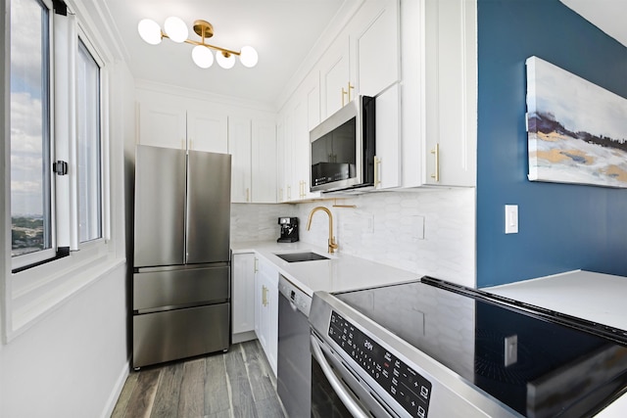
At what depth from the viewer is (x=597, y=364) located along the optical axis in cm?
62

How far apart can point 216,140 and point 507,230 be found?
2635mm

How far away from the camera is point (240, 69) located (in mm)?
2303

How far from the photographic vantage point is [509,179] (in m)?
1.25

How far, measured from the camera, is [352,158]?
144 centimetres

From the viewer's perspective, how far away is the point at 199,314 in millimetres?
2242

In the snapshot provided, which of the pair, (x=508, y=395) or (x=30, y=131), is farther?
(x=30, y=131)

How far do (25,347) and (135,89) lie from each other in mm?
2378

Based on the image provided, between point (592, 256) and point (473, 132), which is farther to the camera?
point (592, 256)

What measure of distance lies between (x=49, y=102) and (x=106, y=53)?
0.83 m

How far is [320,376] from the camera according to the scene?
41.2 inches

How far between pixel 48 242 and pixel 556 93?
254 centimetres

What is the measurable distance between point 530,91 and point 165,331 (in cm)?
286

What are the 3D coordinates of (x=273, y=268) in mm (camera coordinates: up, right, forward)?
(-416, -276, 1831)

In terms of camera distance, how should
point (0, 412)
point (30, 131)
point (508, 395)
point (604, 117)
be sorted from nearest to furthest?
1. point (508, 395)
2. point (0, 412)
3. point (30, 131)
4. point (604, 117)

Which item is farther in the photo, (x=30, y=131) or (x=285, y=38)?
(x=285, y=38)

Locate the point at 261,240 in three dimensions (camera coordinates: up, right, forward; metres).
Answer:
(-0.38, -0.63, 3.18)

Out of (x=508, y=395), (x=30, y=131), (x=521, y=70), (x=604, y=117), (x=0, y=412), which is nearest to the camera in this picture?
(x=508, y=395)

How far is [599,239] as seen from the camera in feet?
5.20

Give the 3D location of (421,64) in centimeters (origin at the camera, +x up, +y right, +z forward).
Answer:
(60, 45, 109)

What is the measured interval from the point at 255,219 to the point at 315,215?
2.87ft

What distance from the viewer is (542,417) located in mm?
451

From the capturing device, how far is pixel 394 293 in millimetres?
1186
